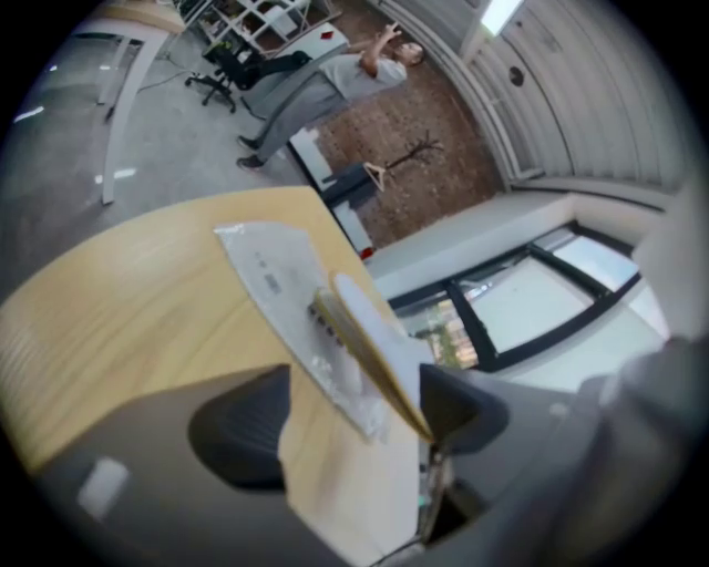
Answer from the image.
At what distance from the camera does the surface at (450, 225) appear? Measure in m. Number only.
Answer: 1.84
Depth check: which is nearer the camera, the surface at (307, 288) or the surface at (355, 158)?
Answer: surface at (307, 288)
How far is the surface at (414, 315) from me, looking through this camera? Measure in m. Number only.
Answer: 1.61
